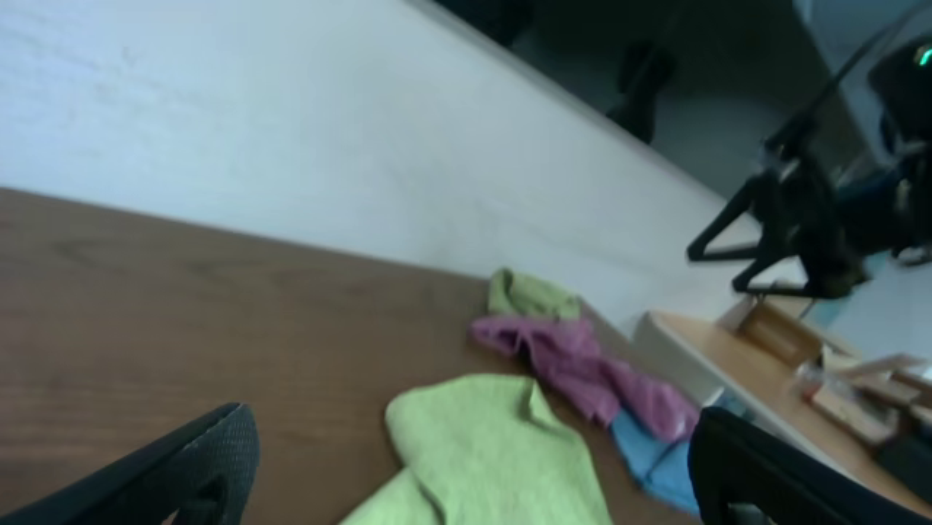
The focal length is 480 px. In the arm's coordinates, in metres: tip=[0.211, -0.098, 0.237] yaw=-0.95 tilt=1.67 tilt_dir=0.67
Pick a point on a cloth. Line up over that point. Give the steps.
Cloth: pixel (500, 468)
Going straight down, the gripper lands: below the image
Offset right in the image ≈ 0.167 m
Offset up in the image ≈ 0.304 m
Image right, in the arm's axes = (cos(yaw), sin(yaw)) = (cos(-0.95), sin(-0.95)) = (0.582, -0.813)
Image up, in the arm's axes = (-sin(yaw), cos(yaw)) = (0.813, 0.582)
Move = offset right · image right + offset up · image up = 0.167 · (0.582, -0.813) + 0.304 · (0.813, 0.582) = (0.344, 0.041) m
Target = tip + move = (0.211, -0.098) + (0.344, 0.041) = (0.555, -0.057) m
Length of the move = √(0.344² + 0.041²) = 0.346 m
Lined up before the move (within 0.02 m)? 0.346 ≥ 0.02, so no
